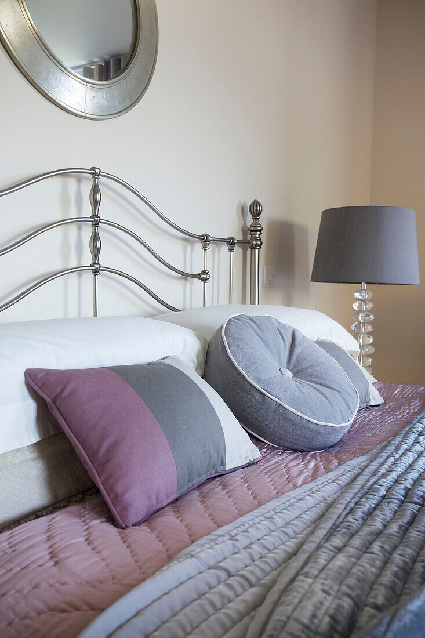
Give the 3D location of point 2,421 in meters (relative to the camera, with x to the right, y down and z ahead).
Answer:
(-0.36, 0.18, 0.86)

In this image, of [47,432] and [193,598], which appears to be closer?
[193,598]

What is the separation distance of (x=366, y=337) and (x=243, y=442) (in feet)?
5.22

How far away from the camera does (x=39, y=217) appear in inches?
55.0

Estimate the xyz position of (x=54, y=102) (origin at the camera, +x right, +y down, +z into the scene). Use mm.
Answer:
(-444, -608, 1407)

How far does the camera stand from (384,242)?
2188 mm

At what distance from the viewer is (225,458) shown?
998 mm

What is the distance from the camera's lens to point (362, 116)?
3.12 metres

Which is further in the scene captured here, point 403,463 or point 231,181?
point 231,181

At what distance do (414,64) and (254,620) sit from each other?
3.34m

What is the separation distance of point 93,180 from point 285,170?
4.23 feet

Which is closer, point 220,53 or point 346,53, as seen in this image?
point 220,53

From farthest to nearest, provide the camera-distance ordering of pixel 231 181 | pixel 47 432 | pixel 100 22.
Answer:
1. pixel 231 181
2. pixel 100 22
3. pixel 47 432

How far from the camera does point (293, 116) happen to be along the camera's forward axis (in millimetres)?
2539

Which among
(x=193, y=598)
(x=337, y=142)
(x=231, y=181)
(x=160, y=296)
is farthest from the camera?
(x=337, y=142)

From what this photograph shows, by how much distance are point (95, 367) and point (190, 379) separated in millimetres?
198

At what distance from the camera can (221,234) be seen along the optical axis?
2094mm

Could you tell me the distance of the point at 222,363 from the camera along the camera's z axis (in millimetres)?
1212

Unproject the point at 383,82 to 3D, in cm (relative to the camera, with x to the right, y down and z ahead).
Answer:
(108, -149, 315)

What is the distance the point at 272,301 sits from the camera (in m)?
2.46

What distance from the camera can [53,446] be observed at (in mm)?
930

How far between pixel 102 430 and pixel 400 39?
3.22 m

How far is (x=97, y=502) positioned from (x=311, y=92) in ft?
8.11
